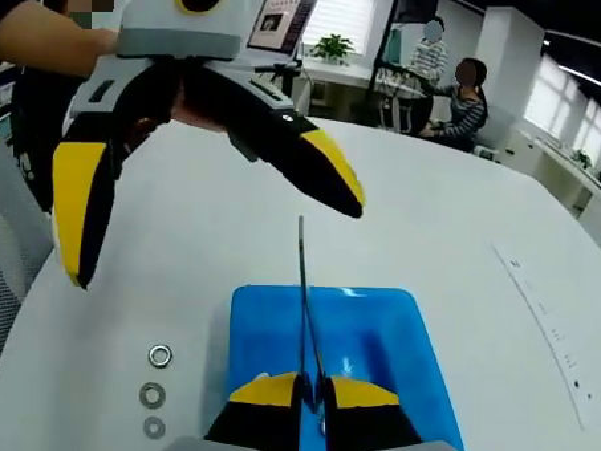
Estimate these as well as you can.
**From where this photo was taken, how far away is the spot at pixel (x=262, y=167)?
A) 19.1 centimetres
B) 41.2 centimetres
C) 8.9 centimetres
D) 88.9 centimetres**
B)

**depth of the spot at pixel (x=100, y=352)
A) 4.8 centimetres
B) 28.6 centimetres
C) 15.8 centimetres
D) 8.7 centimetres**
C)

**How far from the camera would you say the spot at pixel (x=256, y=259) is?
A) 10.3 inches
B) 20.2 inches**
A)

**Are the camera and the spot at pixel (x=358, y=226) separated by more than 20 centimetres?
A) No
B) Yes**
B)

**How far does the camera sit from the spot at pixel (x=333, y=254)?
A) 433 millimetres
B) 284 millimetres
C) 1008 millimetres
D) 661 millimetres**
B)

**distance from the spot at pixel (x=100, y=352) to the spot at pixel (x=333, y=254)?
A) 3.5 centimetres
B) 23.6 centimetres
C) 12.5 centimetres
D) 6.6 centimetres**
B)

